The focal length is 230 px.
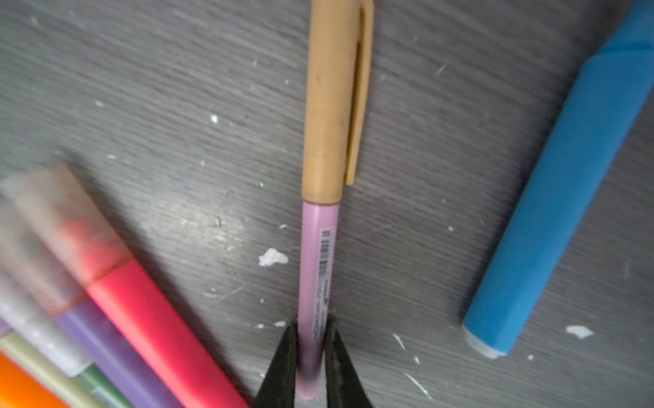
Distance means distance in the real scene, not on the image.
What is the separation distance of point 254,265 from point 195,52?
0.226ft

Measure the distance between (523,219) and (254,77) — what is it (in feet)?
0.323

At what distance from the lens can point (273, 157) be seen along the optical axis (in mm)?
78

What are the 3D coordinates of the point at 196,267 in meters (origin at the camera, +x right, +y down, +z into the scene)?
(-0.044, 0.022, 0.088)

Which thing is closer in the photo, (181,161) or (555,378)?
(181,161)

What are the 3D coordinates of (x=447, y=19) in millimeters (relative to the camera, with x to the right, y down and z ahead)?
(40, -52, 68)

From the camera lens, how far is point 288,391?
62 mm

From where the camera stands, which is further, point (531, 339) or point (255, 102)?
point (531, 339)

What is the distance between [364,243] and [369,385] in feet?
0.219

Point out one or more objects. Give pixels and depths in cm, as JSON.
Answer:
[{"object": "blue pen", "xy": [559, 198], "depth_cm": 7.1}, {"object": "red marker", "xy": [148, 318], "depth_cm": 8.0}, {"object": "pink pen", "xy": [317, 268], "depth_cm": 7.5}, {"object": "table", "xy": [177, 88], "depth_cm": 7.2}]

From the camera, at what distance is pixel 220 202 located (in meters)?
0.081

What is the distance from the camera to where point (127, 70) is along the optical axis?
7.0 cm

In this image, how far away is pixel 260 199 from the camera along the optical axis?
0.267ft

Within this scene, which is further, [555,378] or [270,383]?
[555,378]

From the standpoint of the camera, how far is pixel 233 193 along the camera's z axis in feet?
0.265

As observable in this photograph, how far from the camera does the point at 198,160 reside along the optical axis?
77mm

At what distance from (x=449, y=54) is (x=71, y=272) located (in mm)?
136

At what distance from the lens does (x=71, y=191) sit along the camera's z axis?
2.85 inches
